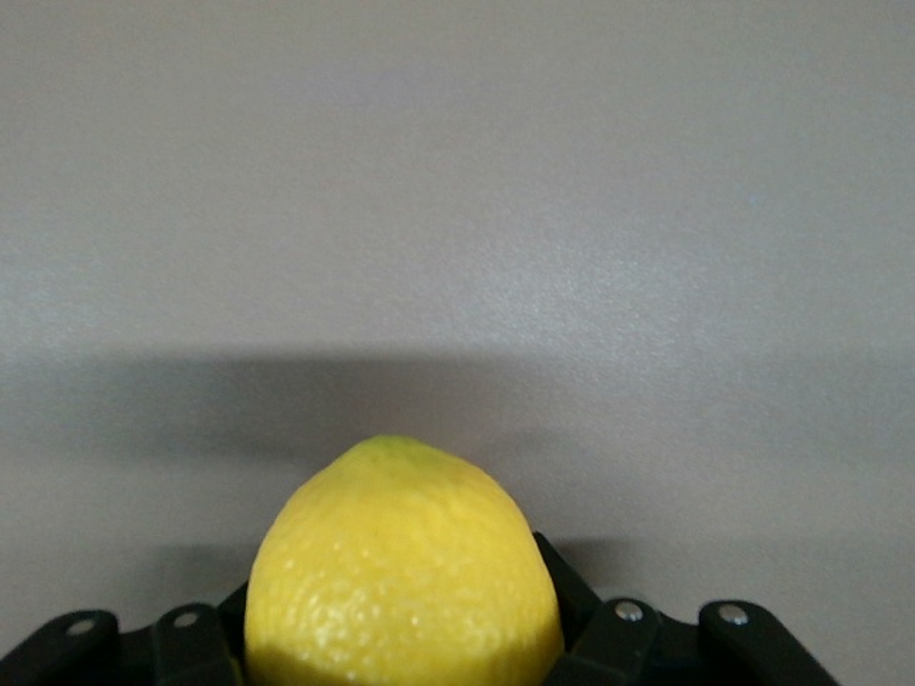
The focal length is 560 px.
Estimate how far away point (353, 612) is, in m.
0.098
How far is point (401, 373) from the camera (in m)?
0.152
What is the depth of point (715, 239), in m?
0.152
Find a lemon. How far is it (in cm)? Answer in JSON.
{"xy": [398, 575], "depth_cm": 10.1}
